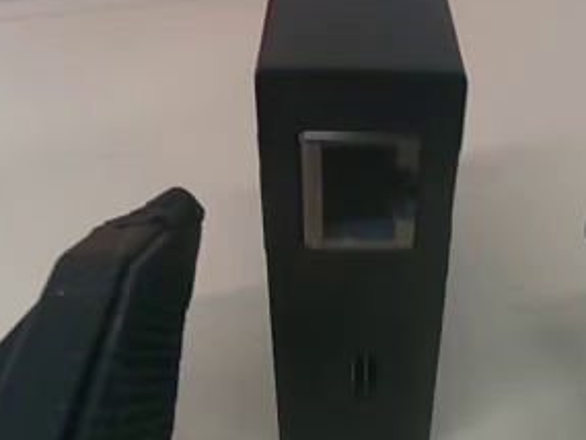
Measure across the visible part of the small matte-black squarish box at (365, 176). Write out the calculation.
Physical size: about 2.0 cm
Endpoints: (262, 176), (455, 176)
Size in pixels = 455 - 262 = 193 px
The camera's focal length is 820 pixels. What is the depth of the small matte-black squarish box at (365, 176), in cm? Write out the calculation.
Distance = focal length * physical size / size in pixels = 820 * 2.0 / 193 = 8.5 cm
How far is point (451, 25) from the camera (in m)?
0.089
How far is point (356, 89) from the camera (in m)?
0.080
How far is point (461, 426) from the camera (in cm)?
10.5
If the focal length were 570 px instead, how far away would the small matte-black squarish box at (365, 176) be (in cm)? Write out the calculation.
Distance = focal length * physical size / size in pixels = 570 * 2.0 / 193 = 5.9 cm
